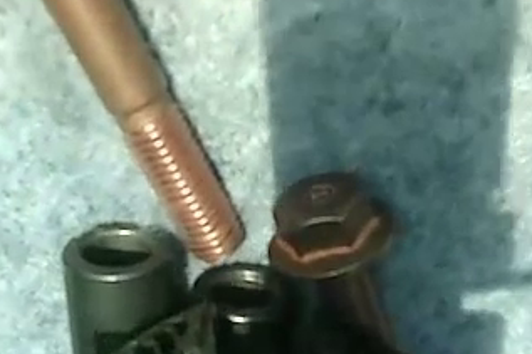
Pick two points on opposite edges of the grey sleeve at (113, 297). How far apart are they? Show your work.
Physical span ~ 1.9 cm
Endpoints: (68, 303), (188, 289)
Apparent span = sqrt((188 - 68)**2 + (303 - 289)**2) = 121 px
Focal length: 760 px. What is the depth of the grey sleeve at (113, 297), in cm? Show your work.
Depth = focal length * physical span / apparent span = 760 * 1.9 / 121 = 11.9 cm
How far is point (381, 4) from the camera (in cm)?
11.2
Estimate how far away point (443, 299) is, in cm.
13.4
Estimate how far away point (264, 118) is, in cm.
12.0
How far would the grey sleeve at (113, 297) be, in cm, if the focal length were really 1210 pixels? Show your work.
Depth = focal length * physical span / apparent span = 1210 * 1.9 / 121 = 19.0 cm
